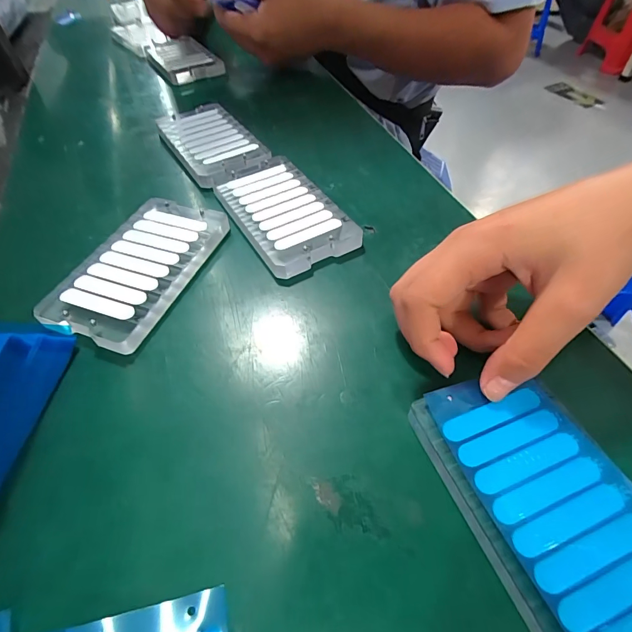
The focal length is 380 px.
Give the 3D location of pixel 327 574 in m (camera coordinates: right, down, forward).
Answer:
(0.005, 0.105, 0.155)

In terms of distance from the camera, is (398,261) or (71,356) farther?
(398,261)

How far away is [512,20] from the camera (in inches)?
16.99

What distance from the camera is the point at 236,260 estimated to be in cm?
26.6

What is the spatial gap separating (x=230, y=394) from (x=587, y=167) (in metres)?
2.177

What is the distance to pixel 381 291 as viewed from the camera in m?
0.245

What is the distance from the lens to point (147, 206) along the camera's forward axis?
0.945ft

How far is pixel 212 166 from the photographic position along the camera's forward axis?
0.321m

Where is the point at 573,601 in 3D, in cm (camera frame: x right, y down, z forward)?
(9.3, 10.3, 13.7)

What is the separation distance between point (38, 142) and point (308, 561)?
442 millimetres

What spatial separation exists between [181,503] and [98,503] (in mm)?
38

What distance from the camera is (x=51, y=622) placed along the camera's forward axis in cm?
14.5

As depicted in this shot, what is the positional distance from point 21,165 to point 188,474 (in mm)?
346

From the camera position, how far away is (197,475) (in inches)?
6.94

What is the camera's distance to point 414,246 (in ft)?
0.885

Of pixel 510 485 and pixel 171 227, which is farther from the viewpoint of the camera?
pixel 171 227

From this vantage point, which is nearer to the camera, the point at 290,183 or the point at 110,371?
the point at 110,371

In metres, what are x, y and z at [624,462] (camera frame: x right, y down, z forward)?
(0.145, 0.069, 0.179)

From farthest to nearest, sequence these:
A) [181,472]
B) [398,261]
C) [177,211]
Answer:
[177,211]
[398,261]
[181,472]

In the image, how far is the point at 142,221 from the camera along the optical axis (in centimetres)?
27.7

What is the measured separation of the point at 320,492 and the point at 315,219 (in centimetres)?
18.2

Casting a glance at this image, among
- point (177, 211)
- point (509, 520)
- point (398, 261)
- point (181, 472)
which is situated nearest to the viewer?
point (509, 520)

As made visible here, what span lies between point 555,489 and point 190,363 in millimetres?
186
